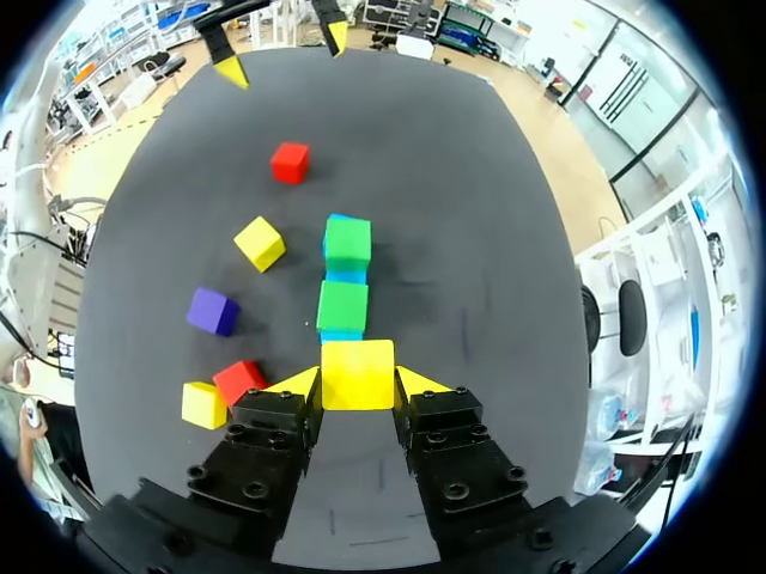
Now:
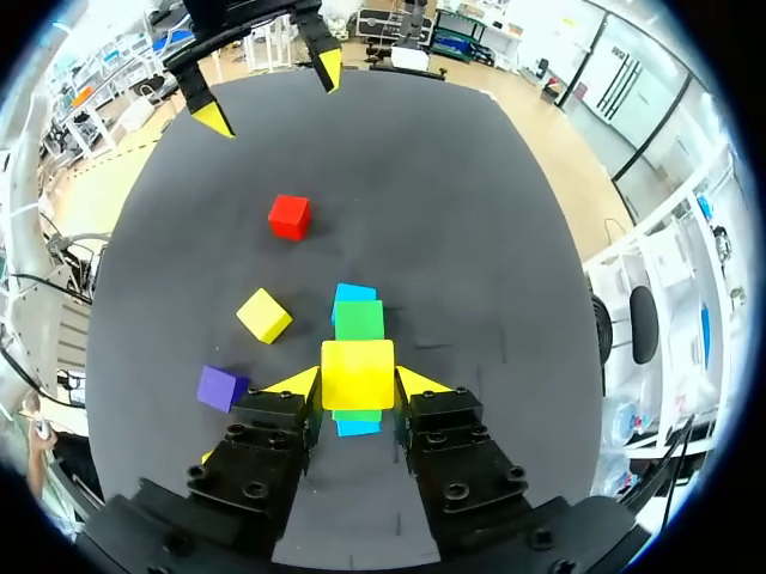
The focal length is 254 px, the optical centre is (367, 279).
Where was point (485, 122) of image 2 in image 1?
[480, 103]
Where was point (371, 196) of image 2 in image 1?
[367, 152]
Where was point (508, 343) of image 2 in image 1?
[491, 293]
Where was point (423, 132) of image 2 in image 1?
[419, 105]
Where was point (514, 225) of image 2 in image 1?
[500, 190]
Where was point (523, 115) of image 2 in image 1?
[525, 111]
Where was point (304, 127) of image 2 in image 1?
[309, 93]
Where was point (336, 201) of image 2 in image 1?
[335, 154]
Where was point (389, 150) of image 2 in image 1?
[386, 116]
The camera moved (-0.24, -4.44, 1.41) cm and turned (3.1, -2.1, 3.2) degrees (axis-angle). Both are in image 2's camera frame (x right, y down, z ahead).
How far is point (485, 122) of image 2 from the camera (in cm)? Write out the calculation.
Same point in image 1: (480, 103)
Lens distortion: too large to triangulate
Estimated depth ≈ 36.3 cm
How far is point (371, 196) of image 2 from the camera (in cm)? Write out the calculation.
Same point in image 1: (367, 152)
Lens distortion: too large to triangulate
Estimated depth ≈ 26.6 cm
